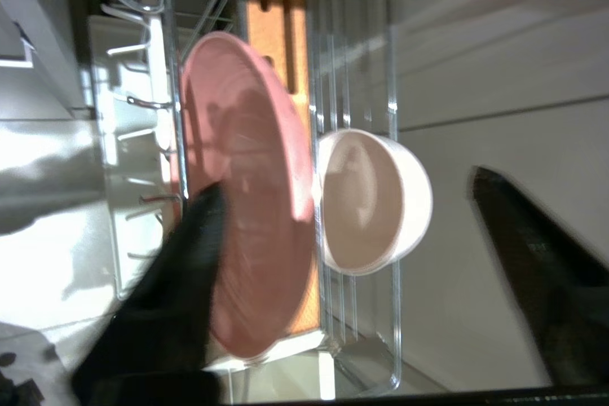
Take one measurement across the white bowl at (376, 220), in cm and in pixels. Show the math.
Real size ≈ 10.9 cm
Edge pixels: (369, 133), (381, 268)
Size in pixels = √((381 − 369)² + (268 − 133)²) = 136 px
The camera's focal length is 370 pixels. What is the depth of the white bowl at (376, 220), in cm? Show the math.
Depth = focal length × real size ÷ size in pixels = 370 × 10.9 ÷ 136 = 29.7 cm
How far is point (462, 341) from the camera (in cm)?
42.0
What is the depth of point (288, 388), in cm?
32.6
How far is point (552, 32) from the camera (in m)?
0.300
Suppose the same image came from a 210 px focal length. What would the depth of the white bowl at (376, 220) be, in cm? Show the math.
Depth = focal length × real size ÷ size in pixels = 210 × 10.9 ÷ 136 = 16.8 cm
